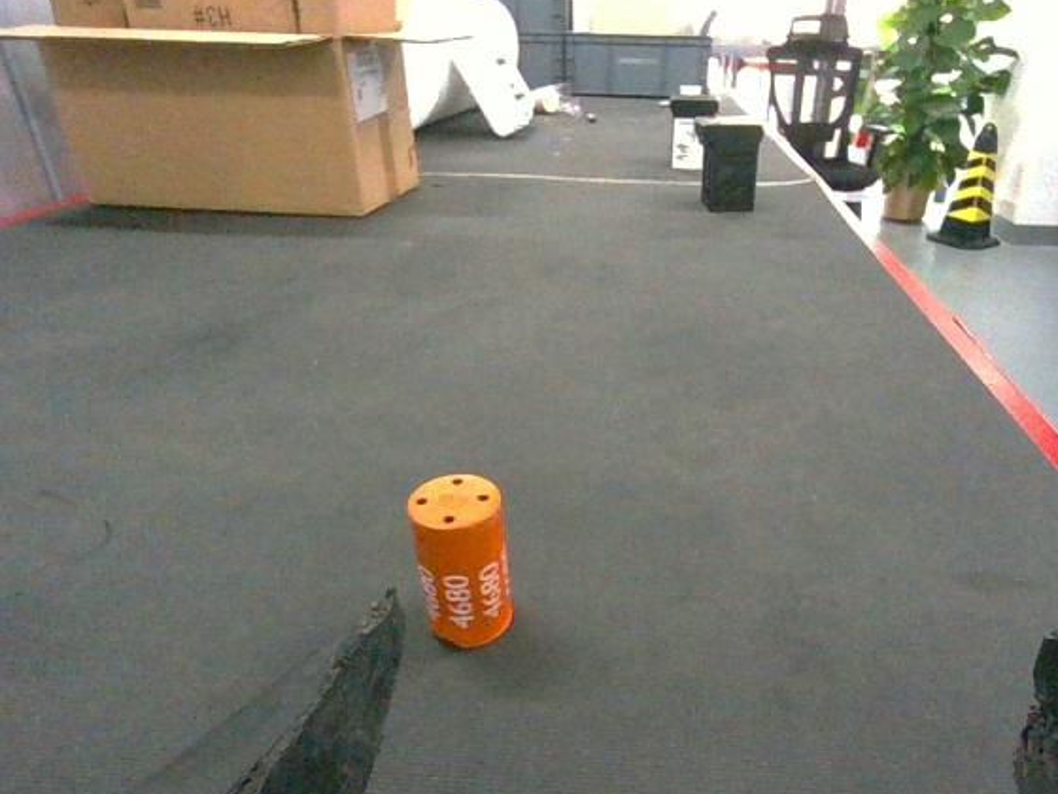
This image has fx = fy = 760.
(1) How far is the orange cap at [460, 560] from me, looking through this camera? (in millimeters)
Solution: Looks like 360mm.
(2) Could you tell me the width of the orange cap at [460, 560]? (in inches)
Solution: That'd be about 1.7in.
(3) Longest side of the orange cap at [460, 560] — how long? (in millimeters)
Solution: It measures roughly 90mm.
